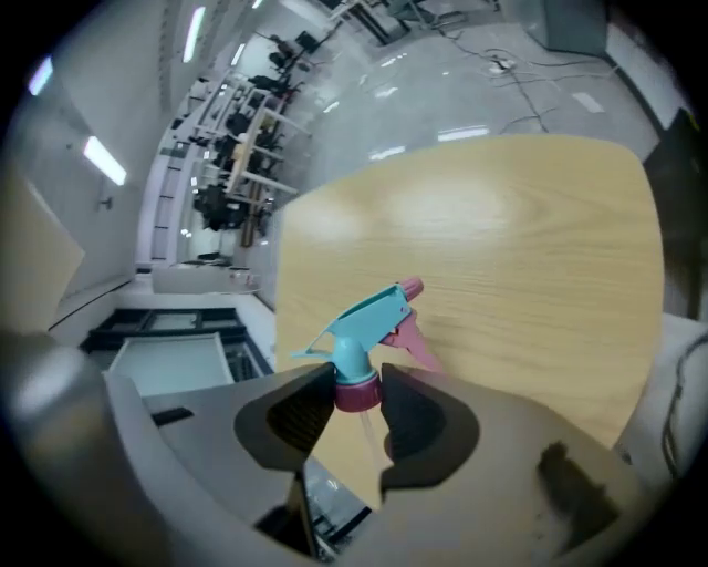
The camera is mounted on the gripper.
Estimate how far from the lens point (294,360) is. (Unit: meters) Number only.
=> 0.344
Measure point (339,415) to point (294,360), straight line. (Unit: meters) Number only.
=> 0.156
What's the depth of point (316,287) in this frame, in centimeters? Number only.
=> 29.4
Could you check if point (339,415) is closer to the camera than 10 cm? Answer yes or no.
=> no
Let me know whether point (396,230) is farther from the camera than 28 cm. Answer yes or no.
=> no
